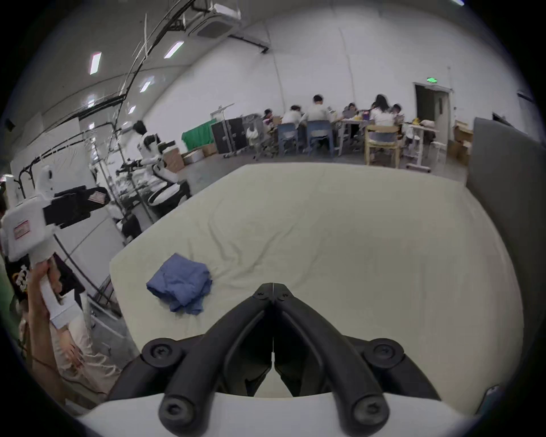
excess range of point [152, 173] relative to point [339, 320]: 66.4 inches
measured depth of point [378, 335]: 9.3 inches
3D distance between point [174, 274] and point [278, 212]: 18.7 inches
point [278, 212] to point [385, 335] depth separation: 18.7 inches
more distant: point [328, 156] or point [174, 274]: point [328, 156]
